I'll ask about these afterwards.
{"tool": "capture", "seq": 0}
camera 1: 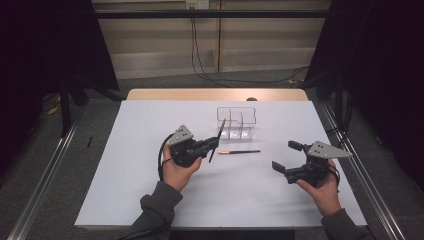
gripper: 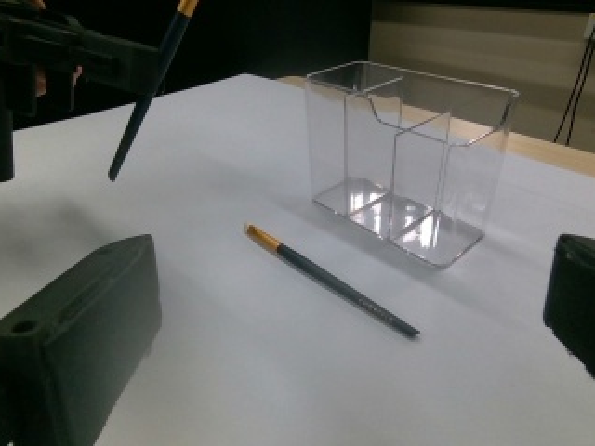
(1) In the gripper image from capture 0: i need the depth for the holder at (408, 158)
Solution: 23 centimetres
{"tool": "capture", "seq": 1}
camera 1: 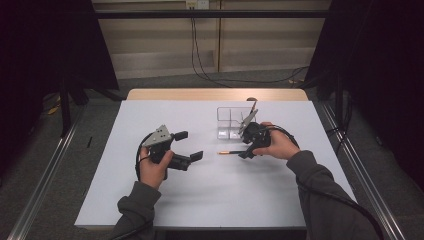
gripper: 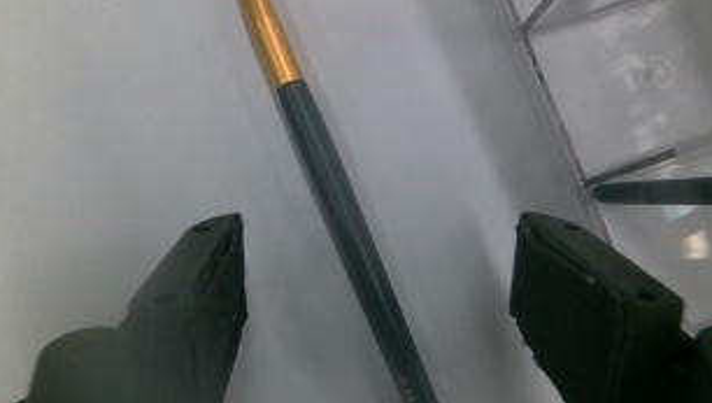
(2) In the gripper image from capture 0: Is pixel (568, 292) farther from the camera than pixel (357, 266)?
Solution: no
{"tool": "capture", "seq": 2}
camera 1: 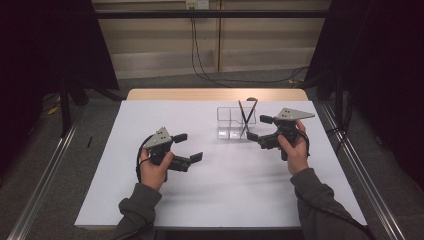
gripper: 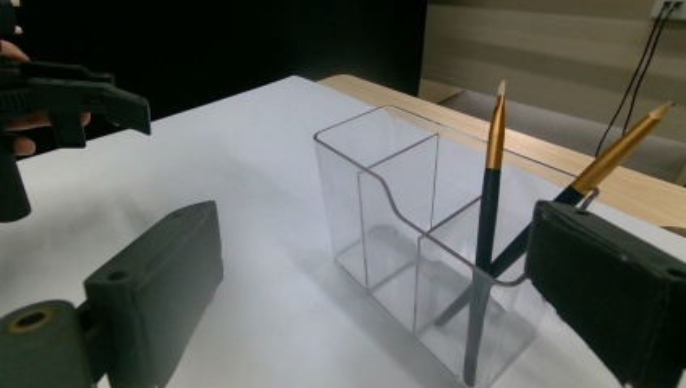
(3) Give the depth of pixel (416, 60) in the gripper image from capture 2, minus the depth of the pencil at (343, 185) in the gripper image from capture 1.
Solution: 118 centimetres
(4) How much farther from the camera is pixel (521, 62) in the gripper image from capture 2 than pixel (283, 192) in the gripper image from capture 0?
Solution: 97 centimetres
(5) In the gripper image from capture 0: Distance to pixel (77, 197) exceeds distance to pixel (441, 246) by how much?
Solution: 12 centimetres
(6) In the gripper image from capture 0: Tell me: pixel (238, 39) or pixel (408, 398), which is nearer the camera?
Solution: pixel (408, 398)
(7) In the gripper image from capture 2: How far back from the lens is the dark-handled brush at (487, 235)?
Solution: 17 centimetres
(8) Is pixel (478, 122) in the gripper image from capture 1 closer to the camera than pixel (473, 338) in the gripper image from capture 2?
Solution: yes
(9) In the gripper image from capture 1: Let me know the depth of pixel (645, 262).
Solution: 12 centimetres
